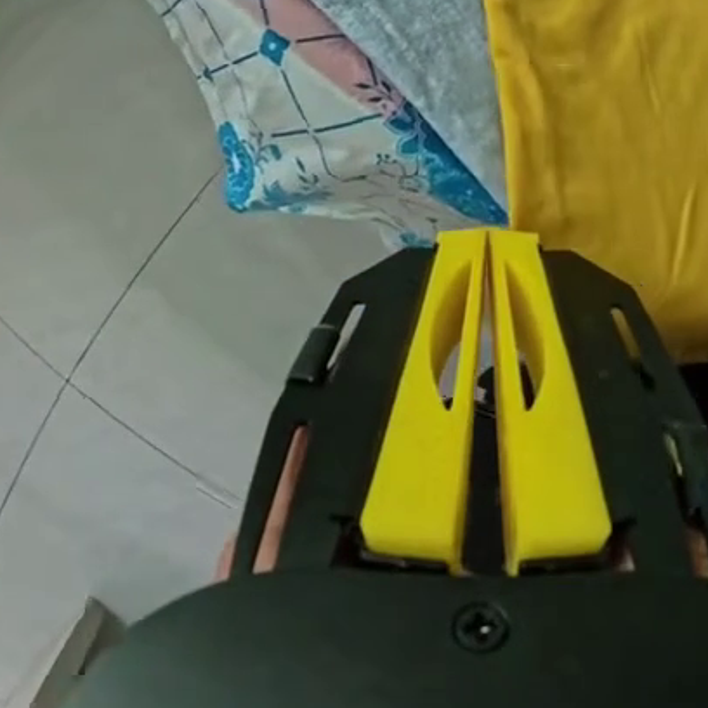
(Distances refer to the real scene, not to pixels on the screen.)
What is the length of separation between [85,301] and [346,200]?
3.639 ft

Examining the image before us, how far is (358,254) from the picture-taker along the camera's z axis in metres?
1.269

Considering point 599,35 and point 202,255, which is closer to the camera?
point 599,35

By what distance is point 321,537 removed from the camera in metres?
0.070

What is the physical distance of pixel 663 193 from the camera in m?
0.268

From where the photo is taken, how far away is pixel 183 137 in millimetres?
1206

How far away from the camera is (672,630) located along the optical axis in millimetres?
46

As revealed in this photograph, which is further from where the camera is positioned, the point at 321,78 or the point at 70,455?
the point at 70,455

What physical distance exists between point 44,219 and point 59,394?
0.441 meters

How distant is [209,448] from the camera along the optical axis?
4.064 ft

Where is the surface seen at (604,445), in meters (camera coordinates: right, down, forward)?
(0.038, 0.016, 0.070)

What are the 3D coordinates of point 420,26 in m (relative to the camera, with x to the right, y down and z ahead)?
(0.031, -0.186, 0.239)

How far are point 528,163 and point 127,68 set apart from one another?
4.457 ft

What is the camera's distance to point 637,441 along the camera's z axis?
2.72 inches

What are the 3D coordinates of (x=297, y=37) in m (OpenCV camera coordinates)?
(-0.039, -0.170, 0.235)

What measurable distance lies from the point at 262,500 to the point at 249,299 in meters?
1.205

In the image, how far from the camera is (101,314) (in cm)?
119.6

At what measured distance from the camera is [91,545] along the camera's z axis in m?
1.198

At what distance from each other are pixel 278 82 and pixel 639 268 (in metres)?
0.247

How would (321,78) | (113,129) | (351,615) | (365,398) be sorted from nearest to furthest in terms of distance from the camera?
(351,615) → (365,398) → (321,78) → (113,129)

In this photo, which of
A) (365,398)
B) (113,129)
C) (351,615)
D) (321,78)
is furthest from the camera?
(113,129)

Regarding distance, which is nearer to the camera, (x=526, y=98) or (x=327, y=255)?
(x=526, y=98)
